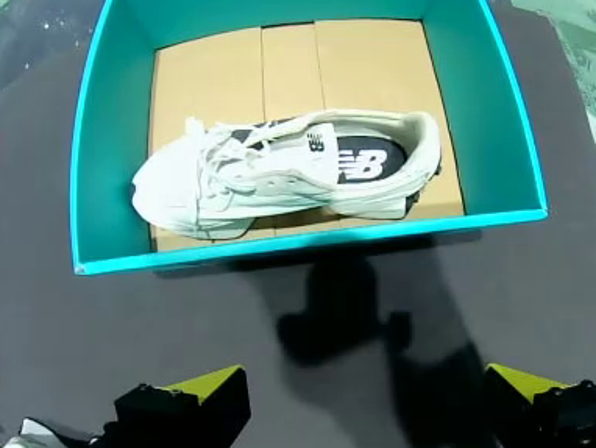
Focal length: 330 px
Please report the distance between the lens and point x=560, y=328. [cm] 31.9 centimetres
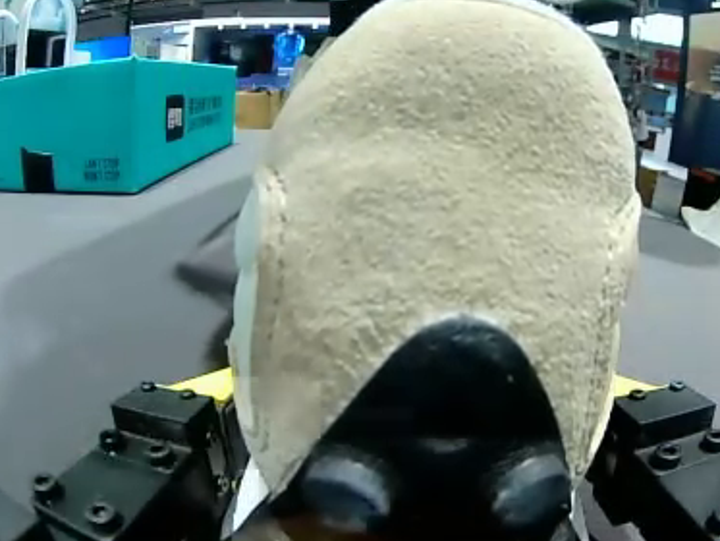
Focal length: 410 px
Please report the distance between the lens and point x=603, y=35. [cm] 199.0 centimetres
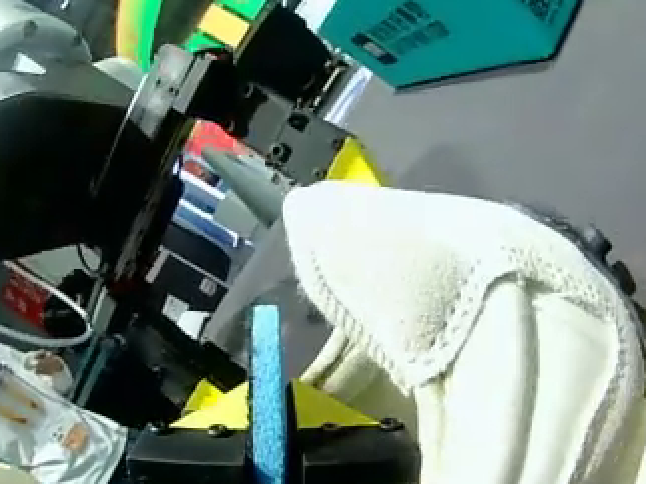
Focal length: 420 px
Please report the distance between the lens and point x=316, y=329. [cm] 37.4 centimetres
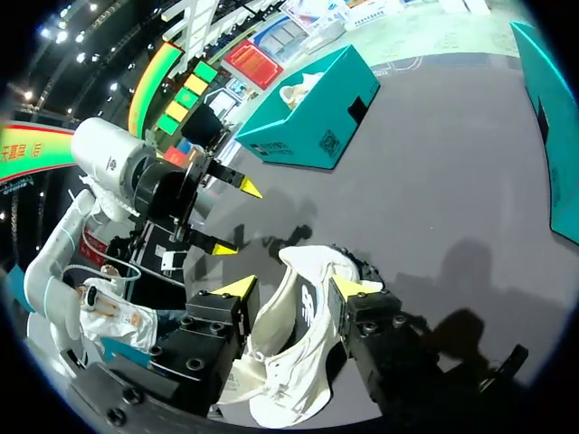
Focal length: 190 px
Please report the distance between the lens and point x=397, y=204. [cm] 23.9 centimetres
